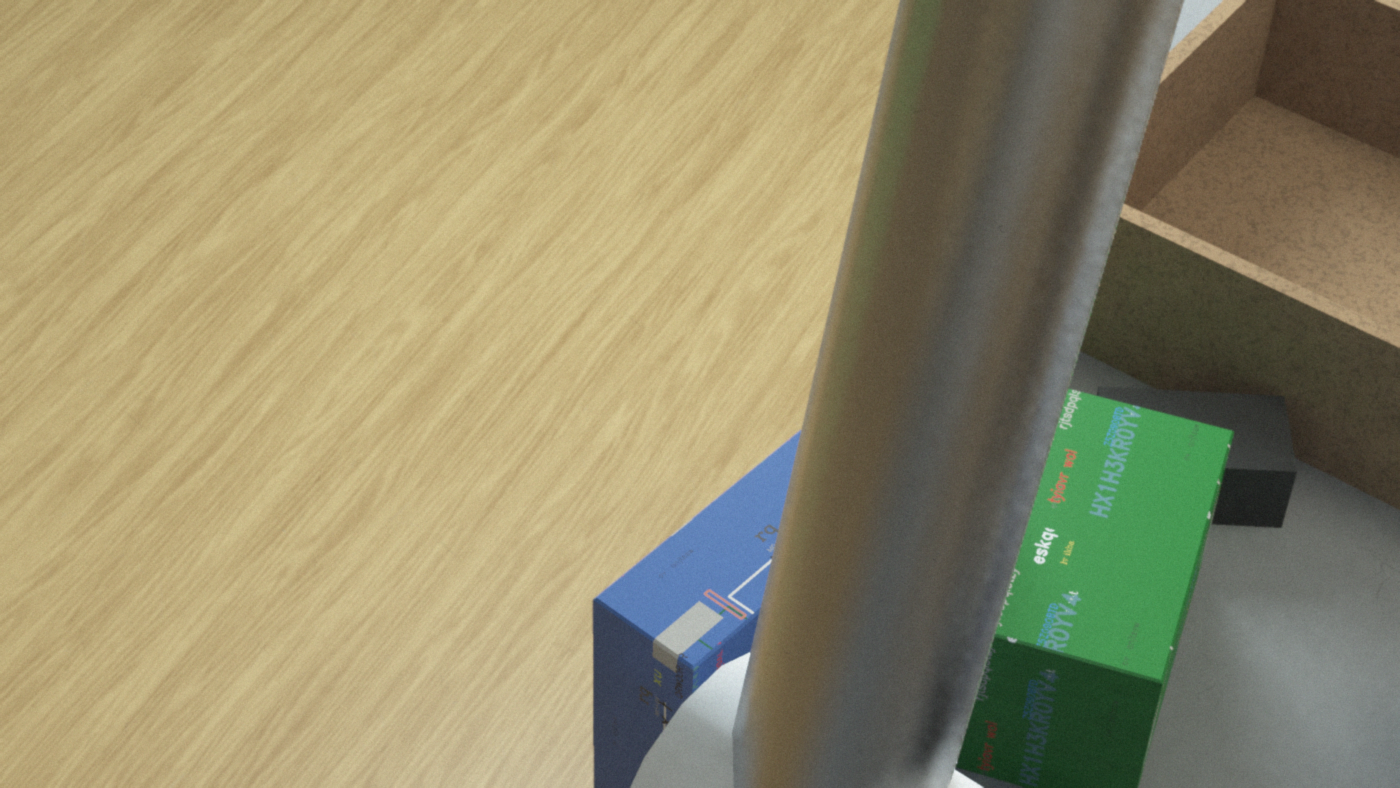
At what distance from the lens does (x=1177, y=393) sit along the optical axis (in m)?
0.969

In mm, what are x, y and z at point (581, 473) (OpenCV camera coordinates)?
(-90, 60, 1919)

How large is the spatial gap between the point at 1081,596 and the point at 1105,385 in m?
0.195

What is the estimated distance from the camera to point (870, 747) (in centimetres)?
58.3

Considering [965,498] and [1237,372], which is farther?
[1237,372]

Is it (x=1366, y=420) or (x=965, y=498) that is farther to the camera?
(x=1366, y=420)

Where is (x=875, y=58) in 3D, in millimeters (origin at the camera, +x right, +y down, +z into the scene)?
(159, -304, 2299)

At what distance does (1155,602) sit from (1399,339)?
0.167 metres

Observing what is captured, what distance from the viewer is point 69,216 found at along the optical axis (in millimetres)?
2114

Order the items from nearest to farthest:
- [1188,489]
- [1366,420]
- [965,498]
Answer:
[965,498], [1188,489], [1366,420]

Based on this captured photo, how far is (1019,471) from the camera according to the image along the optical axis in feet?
1.791

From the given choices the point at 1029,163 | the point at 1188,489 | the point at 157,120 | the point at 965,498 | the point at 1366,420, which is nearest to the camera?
the point at 1029,163

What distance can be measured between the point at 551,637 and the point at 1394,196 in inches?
33.56

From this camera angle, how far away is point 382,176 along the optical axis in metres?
2.162

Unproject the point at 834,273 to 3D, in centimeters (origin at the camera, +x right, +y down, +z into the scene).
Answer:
(11.1, -9.9, 208.9)

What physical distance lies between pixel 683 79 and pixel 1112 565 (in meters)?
1.469

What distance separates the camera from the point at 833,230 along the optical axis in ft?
6.981

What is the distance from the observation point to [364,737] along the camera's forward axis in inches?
68.35

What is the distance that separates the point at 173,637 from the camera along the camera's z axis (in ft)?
5.887

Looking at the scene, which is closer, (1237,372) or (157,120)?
(1237,372)

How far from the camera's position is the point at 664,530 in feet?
6.168

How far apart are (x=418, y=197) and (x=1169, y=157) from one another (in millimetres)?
1145

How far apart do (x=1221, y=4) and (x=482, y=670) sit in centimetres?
87.5
